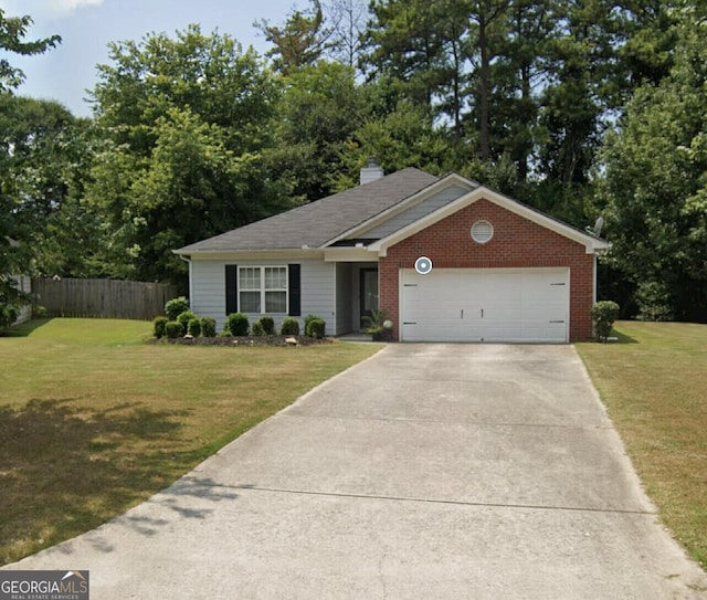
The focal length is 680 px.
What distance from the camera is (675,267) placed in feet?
87.9

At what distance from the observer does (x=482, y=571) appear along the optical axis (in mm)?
4246

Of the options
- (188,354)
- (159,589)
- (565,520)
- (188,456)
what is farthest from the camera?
(188,354)

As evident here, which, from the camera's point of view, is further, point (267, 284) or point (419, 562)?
point (267, 284)

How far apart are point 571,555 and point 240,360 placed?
10.5 m

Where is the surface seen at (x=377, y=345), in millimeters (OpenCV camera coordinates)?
(607, 1157, 17391)

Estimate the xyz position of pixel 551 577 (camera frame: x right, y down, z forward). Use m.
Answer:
(1.21, 1.69, 4.16)

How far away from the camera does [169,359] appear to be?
47.7 ft

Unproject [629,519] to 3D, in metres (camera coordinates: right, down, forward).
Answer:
(2.07, 1.65, 5.10)

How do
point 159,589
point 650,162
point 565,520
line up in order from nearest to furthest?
point 159,589 → point 565,520 → point 650,162

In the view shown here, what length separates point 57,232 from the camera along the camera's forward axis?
8055 millimetres

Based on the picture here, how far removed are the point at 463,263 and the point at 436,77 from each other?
22.2 m

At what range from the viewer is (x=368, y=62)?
136 ft

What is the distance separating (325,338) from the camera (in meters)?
18.7

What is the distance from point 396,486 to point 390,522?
850 mm

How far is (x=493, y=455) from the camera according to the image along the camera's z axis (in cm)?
688

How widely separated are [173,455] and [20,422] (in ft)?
9.00

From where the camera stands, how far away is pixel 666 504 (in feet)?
17.6

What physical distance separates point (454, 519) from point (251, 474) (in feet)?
6.68

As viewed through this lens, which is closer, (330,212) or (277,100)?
(330,212)

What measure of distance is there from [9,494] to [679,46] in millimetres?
29694

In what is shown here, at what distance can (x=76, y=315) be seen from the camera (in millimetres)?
29016

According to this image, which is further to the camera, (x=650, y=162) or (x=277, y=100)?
(x=277, y=100)
